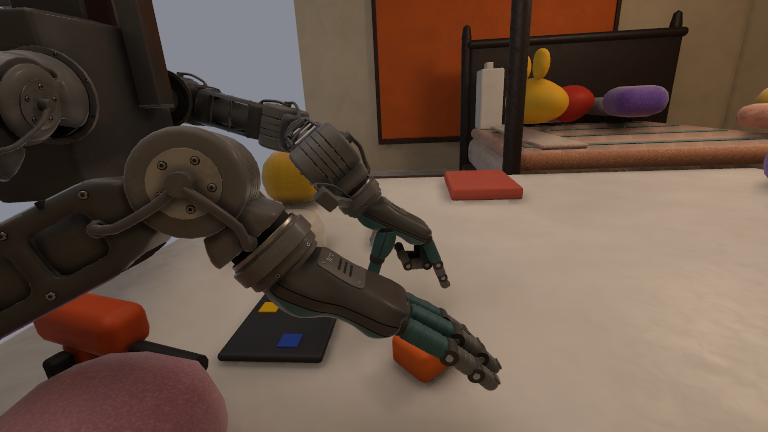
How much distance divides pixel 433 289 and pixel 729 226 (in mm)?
748

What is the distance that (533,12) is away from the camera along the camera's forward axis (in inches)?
174.96

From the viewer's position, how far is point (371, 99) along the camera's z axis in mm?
5033

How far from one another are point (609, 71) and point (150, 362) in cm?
488.5

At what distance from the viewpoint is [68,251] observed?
0.222m

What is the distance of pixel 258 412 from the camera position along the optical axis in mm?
385

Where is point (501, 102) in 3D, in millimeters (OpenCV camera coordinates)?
(1264, -1221, 3840)

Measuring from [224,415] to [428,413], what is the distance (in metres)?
0.200

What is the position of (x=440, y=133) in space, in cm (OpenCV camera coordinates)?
(79.0, -115.4, 499.2)

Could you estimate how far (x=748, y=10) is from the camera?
170.98 inches

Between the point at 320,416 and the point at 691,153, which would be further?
the point at 691,153

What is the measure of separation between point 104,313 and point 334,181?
28.6 centimetres

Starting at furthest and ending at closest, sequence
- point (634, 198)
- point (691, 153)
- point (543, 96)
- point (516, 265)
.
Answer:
point (543, 96)
point (691, 153)
point (634, 198)
point (516, 265)

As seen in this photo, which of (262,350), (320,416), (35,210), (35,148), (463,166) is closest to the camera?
(35,210)

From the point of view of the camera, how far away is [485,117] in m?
3.901

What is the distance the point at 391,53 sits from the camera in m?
4.726

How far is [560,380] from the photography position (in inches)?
16.07

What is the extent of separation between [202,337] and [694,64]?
6.231 metres

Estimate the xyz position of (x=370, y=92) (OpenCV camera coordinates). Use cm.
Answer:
(-18.9, -173.1, 500.5)

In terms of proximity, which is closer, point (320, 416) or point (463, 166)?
point (320, 416)

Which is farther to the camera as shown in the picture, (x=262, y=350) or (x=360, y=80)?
(x=360, y=80)

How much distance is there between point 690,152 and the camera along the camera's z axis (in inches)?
85.83

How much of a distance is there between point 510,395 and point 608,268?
0.396 meters
